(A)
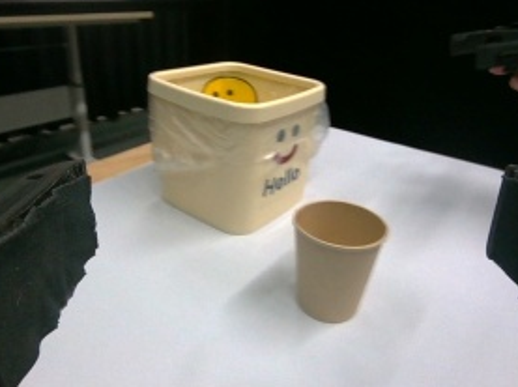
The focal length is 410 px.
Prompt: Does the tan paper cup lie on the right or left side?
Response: right

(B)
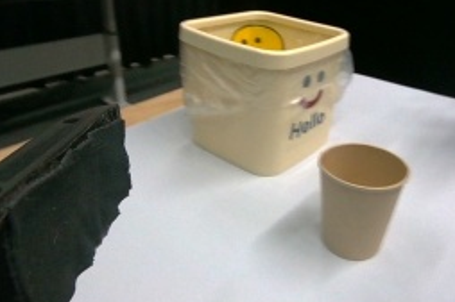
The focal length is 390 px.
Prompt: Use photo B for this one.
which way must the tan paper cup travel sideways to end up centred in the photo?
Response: left

